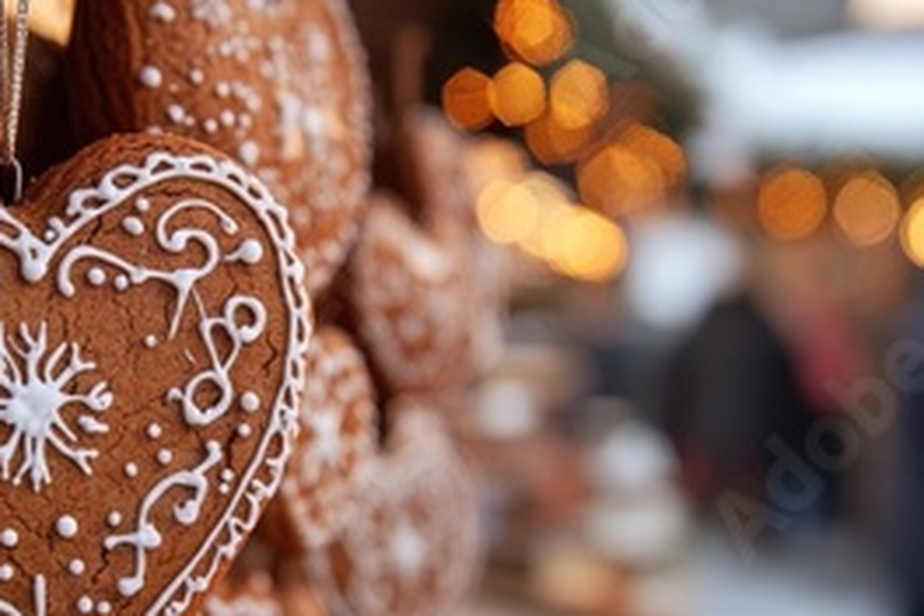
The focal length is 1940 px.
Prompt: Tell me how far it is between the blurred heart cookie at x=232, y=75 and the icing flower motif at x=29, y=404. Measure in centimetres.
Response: 15.0 cm

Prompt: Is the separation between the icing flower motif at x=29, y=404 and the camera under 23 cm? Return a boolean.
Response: false

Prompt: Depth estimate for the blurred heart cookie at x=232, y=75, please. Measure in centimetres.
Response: 55.0 cm

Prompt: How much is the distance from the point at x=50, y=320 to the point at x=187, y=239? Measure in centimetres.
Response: 4.1 cm

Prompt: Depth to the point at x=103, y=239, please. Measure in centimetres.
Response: 45.5 cm

